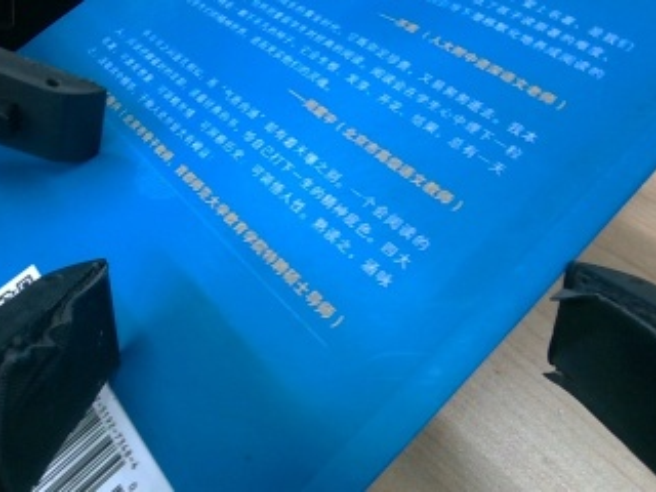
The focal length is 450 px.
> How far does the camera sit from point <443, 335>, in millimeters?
79
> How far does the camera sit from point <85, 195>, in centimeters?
10
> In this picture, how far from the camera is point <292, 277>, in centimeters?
9
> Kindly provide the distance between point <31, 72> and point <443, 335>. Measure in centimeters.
12
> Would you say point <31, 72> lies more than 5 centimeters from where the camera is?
yep
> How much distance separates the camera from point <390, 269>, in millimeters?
85
